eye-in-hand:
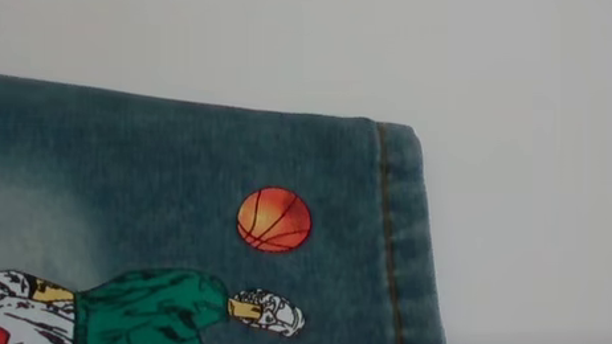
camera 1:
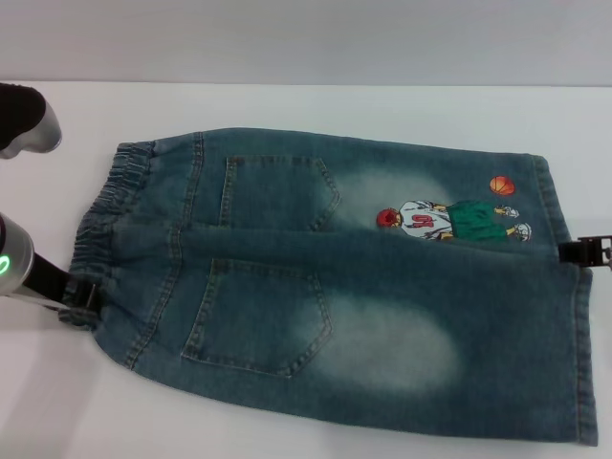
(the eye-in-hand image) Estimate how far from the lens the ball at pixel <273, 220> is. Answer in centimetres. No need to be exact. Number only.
29
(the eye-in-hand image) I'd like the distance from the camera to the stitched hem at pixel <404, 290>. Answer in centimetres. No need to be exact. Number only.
28
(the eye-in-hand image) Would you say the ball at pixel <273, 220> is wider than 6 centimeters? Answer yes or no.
No
